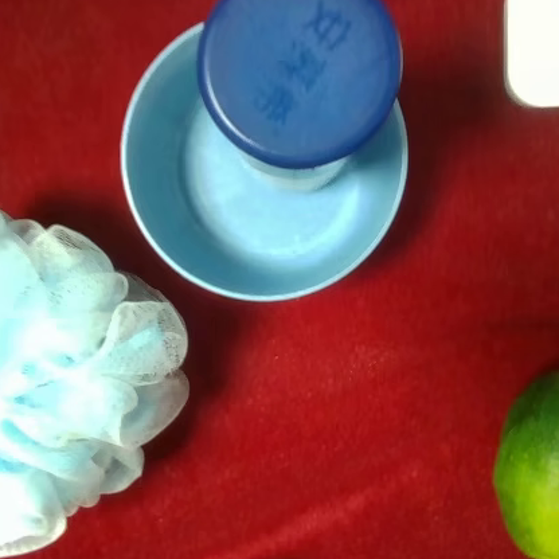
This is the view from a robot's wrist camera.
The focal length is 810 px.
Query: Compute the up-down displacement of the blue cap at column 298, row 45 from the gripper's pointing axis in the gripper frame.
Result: 4.7 cm up
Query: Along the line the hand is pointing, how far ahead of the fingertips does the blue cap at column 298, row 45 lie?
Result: 9.6 cm
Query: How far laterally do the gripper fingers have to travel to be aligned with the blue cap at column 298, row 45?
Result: 0.7 cm to the right
